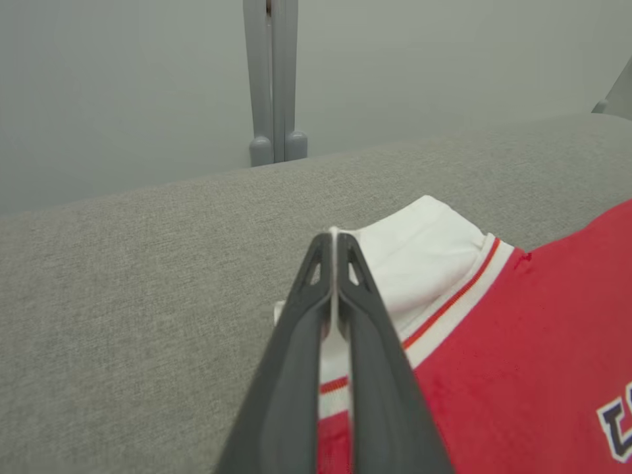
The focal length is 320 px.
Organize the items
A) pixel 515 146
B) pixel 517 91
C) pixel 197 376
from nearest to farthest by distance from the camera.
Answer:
pixel 197 376 → pixel 515 146 → pixel 517 91

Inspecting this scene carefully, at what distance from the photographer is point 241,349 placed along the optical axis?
6.16 inches

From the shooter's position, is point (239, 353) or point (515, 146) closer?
point (239, 353)

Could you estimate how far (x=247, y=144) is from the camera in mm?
559

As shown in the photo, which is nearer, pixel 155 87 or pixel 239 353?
pixel 239 353

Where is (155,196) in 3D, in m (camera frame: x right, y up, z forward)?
(-0.126, 0.032, 0.254)

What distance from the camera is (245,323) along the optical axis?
166mm

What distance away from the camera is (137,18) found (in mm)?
385

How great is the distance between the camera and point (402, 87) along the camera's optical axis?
0.597m

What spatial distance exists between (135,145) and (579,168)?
0.576 metres

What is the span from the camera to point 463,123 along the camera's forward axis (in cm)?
72.0

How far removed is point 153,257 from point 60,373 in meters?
0.074

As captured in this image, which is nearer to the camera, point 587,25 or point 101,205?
point 101,205

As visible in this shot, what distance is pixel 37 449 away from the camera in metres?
0.124

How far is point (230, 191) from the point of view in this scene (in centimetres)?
25.8

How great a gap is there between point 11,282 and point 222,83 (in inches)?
15.51

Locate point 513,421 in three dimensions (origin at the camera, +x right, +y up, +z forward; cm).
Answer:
(8.2, -7.7, 13.2)

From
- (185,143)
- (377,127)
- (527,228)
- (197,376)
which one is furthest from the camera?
(377,127)

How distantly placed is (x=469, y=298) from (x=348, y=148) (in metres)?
0.522

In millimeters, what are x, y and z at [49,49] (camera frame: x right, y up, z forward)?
(-322, 226, 373)

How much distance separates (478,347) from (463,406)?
0.032 meters

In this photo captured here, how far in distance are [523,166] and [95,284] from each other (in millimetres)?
363

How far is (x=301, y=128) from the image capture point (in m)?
0.580
